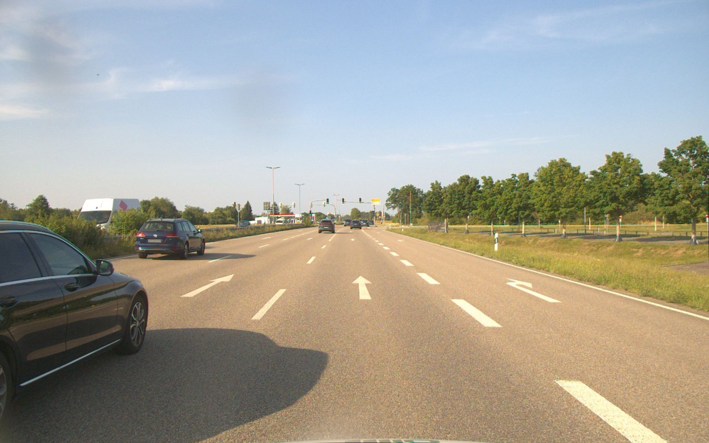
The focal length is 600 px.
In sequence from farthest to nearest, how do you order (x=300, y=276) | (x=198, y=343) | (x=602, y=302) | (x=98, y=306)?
(x=300, y=276), (x=602, y=302), (x=198, y=343), (x=98, y=306)

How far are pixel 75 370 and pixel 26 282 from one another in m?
1.18

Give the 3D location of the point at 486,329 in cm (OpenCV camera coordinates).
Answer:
(178, 151, 841)

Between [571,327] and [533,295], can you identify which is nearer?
[571,327]

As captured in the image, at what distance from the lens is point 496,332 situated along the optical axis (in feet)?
27.1

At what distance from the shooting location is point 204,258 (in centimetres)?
2302

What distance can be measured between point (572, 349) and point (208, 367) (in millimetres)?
4249

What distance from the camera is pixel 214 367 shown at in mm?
6146

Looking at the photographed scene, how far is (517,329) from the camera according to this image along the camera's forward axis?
8392mm

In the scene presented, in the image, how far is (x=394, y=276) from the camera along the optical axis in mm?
16350

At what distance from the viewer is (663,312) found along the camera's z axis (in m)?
10.3

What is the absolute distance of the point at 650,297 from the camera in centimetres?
1235

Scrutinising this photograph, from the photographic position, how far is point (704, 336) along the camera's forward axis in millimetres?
8168

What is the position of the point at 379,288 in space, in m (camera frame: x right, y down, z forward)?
(0.42, 1.51, 13.28)

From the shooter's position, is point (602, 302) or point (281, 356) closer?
point (281, 356)

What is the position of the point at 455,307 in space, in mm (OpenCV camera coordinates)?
(1673, 1509, 10514)

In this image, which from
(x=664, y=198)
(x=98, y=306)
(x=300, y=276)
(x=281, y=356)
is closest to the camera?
(x=98, y=306)

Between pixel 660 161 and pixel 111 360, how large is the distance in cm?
4947

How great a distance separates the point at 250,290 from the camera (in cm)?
1269

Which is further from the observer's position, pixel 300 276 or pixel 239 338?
pixel 300 276

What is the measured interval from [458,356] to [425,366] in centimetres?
66

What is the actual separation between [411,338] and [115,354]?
355cm

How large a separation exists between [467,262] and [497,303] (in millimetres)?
11106
